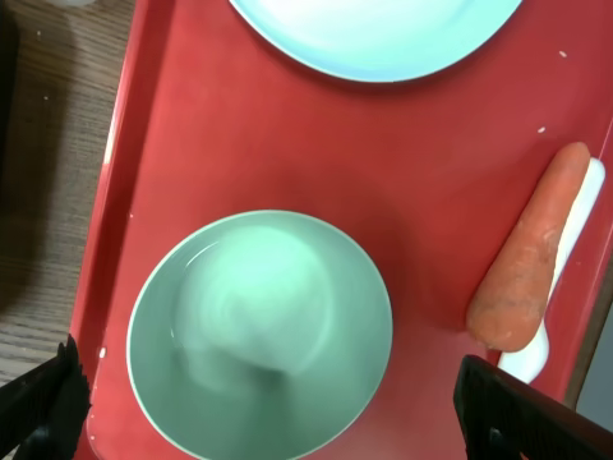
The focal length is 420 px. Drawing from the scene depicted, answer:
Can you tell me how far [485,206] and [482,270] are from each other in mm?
40

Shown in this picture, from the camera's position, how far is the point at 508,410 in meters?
0.077

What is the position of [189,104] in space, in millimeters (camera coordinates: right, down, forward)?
(-58, -63, 202)

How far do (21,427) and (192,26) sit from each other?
0.611ft

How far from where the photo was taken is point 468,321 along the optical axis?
0.850 feet

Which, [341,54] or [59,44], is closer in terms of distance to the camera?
[59,44]

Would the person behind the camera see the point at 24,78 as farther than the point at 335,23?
No

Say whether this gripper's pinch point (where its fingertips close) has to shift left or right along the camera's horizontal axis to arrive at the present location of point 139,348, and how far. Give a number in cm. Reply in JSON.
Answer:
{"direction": "left", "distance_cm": 6.3}

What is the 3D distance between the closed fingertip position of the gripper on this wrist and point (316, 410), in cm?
13.1

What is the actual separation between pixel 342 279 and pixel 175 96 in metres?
0.126

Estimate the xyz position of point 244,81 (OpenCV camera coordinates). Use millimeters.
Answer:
(-32, -76, 208)

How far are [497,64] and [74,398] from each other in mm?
263

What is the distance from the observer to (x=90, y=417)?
0.688 ft

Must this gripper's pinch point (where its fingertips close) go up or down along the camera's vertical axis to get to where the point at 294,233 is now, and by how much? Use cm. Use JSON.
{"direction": "up", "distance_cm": 3.2}

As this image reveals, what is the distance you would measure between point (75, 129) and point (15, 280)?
80 millimetres

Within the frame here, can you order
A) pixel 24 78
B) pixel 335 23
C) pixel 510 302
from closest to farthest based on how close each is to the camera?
pixel 24 78 → pixel 335 23 → pixel 510 302

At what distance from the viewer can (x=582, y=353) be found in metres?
0.302

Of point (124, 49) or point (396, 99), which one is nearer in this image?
point (124, 49)

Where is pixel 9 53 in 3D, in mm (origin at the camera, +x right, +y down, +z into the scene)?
(-135, -81, 176)

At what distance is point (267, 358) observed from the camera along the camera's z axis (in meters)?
0.231

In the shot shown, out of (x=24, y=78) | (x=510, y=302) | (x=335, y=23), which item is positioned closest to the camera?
(x=24, y=78)

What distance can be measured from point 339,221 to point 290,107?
67mm

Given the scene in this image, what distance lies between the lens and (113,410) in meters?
0.213

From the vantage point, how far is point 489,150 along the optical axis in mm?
254

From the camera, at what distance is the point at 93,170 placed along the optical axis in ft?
0.641

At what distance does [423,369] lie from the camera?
0.265 m

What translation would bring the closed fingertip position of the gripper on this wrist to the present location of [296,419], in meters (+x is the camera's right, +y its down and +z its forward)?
(0.004, 0.063, 0.116)
